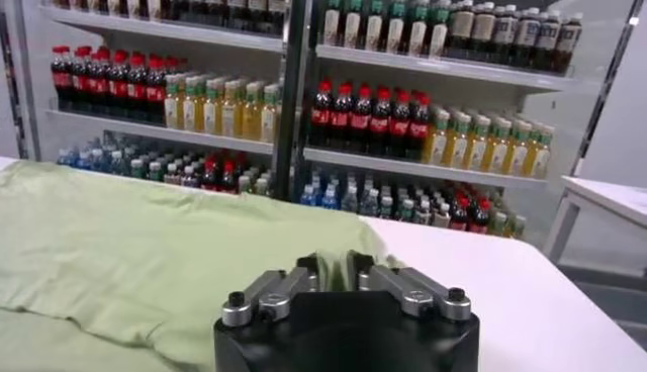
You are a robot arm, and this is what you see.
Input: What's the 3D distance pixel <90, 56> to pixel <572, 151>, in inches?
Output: 68.7in.
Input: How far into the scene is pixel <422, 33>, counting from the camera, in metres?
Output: 1.133m.
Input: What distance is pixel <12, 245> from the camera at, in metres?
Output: 0.343m.
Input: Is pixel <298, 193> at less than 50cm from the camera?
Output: No.
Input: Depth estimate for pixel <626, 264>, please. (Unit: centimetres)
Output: 191.0cm.
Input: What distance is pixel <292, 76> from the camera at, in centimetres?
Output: 107.4cm.
